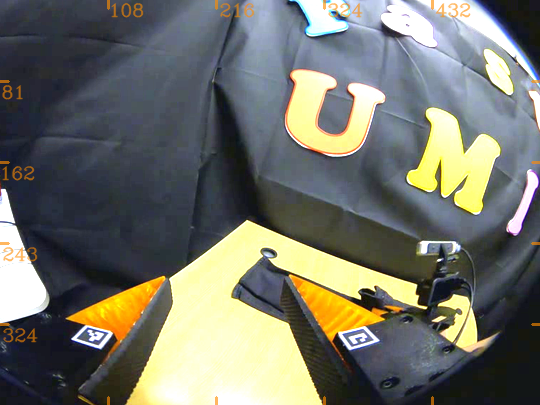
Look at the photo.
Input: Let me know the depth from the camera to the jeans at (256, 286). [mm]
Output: 483 millimeters
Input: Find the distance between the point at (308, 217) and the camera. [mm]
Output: 771 millimeters
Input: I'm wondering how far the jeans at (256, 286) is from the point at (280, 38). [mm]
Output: 916 millimeters
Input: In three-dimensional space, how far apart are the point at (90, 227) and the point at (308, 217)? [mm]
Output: 773 millimeters
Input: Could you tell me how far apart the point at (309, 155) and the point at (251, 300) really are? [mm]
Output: 519 millimeters
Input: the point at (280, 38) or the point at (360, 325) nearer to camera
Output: The point at (360, 325)
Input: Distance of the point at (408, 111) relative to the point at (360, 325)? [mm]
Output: 739 millimeters
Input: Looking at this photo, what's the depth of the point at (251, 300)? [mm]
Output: 439 millimeters
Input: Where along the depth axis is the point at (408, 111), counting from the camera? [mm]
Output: 571 millimeters
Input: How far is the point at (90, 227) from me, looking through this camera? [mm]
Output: 609 millimeters
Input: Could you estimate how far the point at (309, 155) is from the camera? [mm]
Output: 718 millimeters
